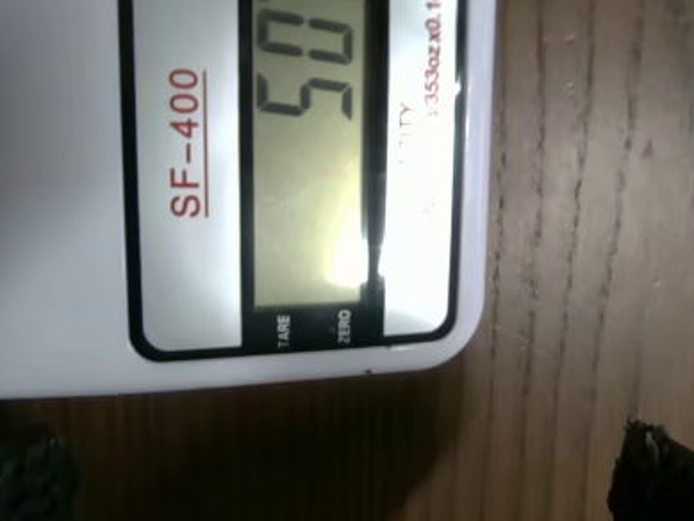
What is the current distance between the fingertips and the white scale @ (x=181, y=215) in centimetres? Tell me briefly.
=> Around 4.8 cm, I'd say.
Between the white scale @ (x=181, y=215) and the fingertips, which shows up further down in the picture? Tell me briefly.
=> In the picture, the fingertips appear further down.
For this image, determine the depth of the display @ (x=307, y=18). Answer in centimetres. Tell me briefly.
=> I'd estimate 9.3 cm.
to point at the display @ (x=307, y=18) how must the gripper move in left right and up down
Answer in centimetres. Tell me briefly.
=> That's 0.6 cm to the left and 6.6 cm up.
